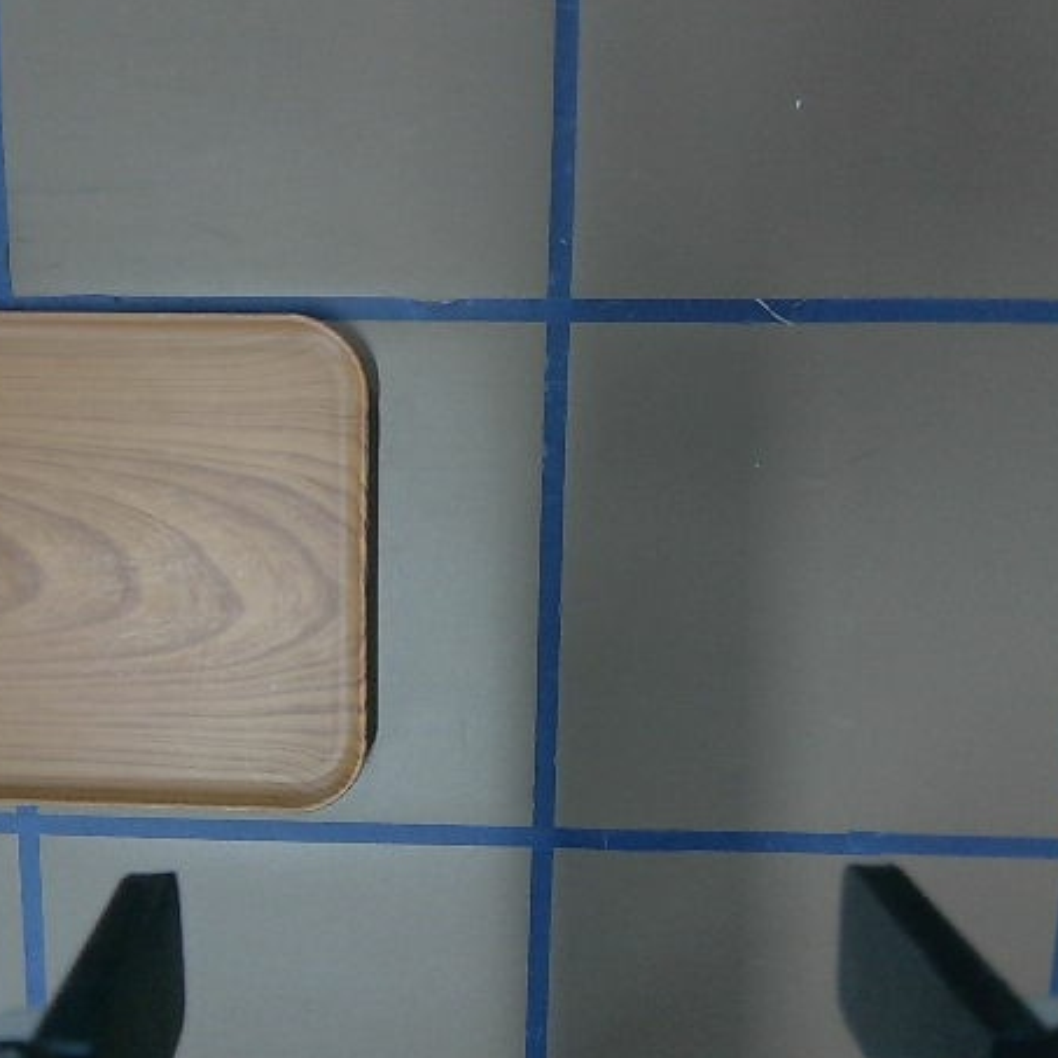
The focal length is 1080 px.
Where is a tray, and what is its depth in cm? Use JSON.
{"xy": [17, 557], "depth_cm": 48.9}
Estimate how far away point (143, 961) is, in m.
0.128
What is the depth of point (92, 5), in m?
0.453
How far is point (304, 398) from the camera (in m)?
0.473
